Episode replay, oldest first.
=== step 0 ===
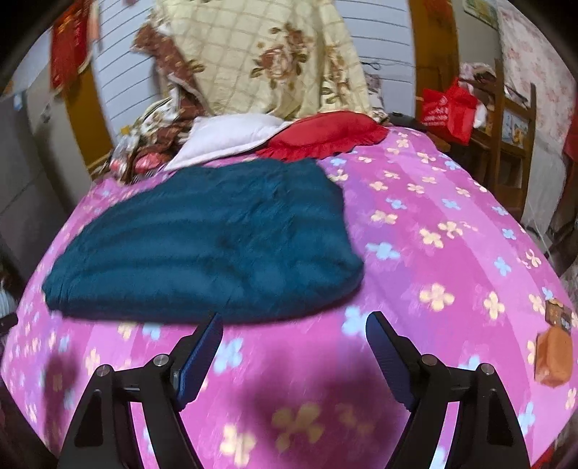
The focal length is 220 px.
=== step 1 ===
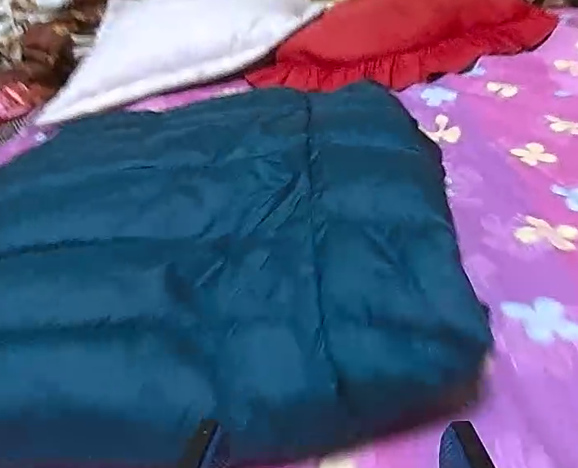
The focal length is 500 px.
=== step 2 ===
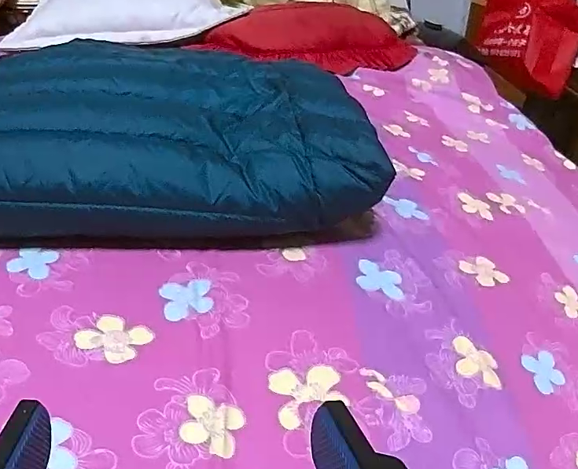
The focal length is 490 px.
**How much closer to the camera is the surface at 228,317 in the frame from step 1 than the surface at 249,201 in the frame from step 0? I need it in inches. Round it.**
2 inches.

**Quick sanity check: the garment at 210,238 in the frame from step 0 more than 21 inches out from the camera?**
No.

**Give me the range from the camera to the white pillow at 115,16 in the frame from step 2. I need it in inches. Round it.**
Roughly 29 inches.

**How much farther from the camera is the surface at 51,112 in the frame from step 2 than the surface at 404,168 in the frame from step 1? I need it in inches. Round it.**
4 inches.

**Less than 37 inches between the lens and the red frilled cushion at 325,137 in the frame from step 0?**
Yes.

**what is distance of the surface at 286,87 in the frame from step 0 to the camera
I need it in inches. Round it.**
Roughly 29 inches.

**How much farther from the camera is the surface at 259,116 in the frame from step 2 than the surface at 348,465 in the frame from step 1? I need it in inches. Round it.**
7 inches.

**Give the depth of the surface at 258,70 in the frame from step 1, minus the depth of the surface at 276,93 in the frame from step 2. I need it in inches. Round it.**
9 inches.

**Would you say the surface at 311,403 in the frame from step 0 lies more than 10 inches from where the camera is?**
No.

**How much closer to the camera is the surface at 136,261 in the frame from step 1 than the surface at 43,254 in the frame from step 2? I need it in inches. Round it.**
3 inches.

